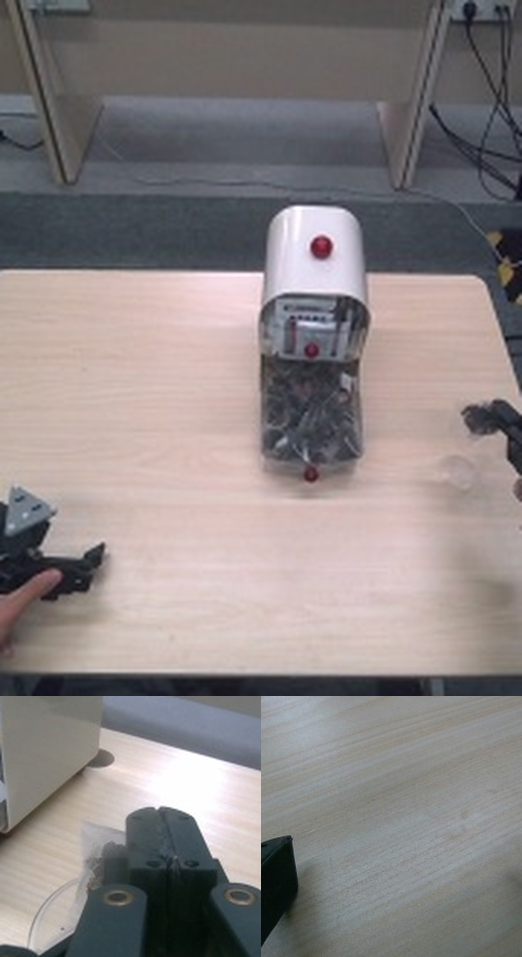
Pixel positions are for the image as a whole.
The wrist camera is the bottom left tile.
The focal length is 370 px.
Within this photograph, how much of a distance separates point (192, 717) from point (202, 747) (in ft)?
1.275

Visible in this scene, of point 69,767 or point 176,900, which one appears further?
point 69,767

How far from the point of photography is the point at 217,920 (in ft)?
0.231

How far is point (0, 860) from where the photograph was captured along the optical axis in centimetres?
28.6

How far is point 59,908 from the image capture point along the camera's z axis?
259 mm

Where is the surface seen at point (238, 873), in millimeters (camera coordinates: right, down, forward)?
(90, 39, 310)

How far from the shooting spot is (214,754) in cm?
187.1

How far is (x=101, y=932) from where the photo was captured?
0.063m

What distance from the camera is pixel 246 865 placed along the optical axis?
32.1 centimetres

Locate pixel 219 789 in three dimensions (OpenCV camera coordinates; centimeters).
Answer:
(10.0, -4.2, 41.1)

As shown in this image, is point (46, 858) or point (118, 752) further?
point (118, 752)

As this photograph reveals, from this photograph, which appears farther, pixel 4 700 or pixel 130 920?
pixel 4 700

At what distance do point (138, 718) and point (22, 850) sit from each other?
1.912 m

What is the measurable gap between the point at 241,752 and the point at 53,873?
5.974 ft

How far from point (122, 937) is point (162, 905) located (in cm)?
2.4

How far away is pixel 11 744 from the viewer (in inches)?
9.67

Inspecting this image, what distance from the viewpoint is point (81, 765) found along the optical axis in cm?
36.9

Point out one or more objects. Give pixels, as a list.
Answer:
- small tea bag (96,853)
